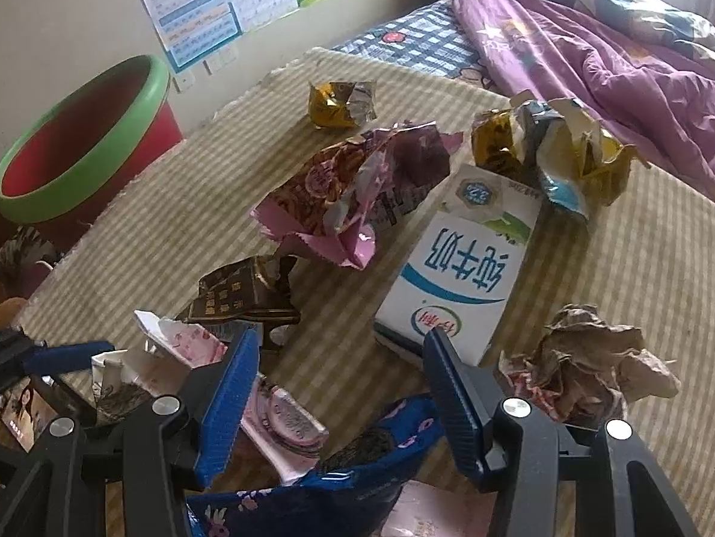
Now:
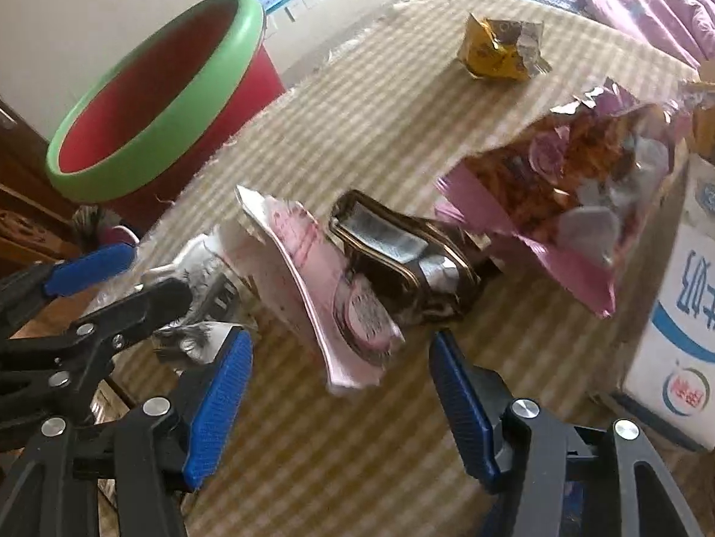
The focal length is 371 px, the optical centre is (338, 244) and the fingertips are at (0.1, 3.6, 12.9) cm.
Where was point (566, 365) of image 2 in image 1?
[360, 322]
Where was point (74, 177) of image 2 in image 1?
[15, 201]
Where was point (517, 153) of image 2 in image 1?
[297, 183]
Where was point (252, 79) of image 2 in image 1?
[156, 130]
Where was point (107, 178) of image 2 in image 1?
[43, 203]
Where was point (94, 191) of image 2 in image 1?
[31, 214]
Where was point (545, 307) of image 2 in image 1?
[343, 283]
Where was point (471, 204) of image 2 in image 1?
[276, 222]
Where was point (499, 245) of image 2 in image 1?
[291, 242]
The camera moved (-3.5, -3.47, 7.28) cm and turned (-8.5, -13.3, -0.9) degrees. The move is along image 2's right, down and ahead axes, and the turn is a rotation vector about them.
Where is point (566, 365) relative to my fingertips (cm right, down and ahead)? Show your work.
Same point in image 1: (360, 322)
Lens distortion: too large to triangulate
Estimated depth ≈ 12.3 cm
Right of the camera ≈ 9.2 cm
Down from the camera ≈ 4.9 cm
Offset = (right, down, depth) - fingertips = (9.2, 4.9, 12.3) - (0.1, 3.6, 12.9) = (9.1, 1.3, -0.6) cm
Would closing now pinch that exact spot? no
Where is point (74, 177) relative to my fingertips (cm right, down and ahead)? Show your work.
Same point in image 1: (15, 201)
Lens distortion: too large to triangulate
Estimated depth ≈ 22.5 cm
Right of the camera ≈ -20.0 cm
Down from the camera ≈ -5.1 cm
Offset = (right, down, depth) - fingertips = (-20.0, -5.1, 22.5) - (0.1, 3.6, 12.9) = (-20.1, -8.7, 9.6) cm
Would closing now pinch that exact spot? no
